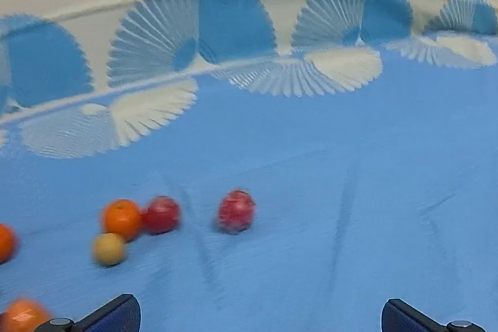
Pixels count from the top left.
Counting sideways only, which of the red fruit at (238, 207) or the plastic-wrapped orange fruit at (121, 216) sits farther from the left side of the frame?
the red fruit
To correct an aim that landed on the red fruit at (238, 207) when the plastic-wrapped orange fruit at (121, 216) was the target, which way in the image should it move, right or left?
left
